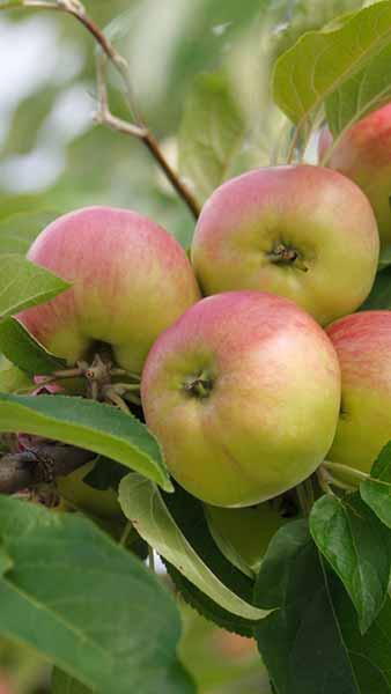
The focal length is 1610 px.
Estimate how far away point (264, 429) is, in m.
0.513
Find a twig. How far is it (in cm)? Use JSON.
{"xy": [141, 135], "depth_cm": 69.5}
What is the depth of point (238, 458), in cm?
51.7
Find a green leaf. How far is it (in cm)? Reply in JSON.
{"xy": [176, 543], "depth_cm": 52.7}
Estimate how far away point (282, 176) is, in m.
0.596
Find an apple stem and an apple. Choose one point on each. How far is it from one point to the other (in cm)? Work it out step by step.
Apple stem: at (346, 471), depth ~ 54.5 cm
Apple: at (241, 396), depth ~ 51.9 cm
Offset in the image plane ~ 4.5 cm
Depth offset = 54.5 - 51.9 = 2.6 cm
Distance = sqrt(offset in the image plane**2 + depth offset**2) = sqrt(4.5**2 + 2.6**2) = 5.2 cm
